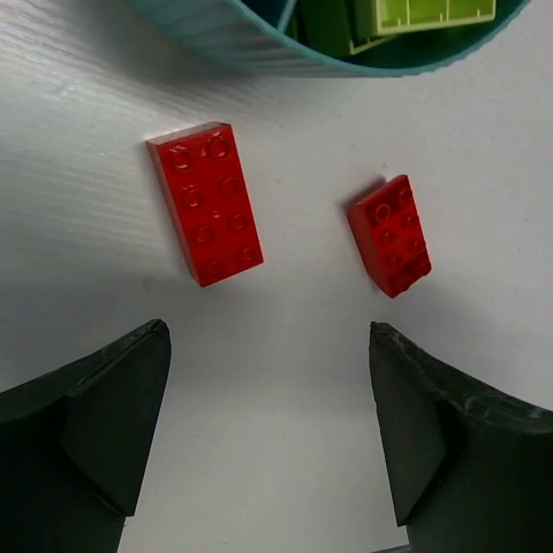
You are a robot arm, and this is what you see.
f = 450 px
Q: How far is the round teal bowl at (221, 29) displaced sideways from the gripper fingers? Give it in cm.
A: 1.1 cm left.
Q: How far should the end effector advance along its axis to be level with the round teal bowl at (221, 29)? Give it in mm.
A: 40 mm.
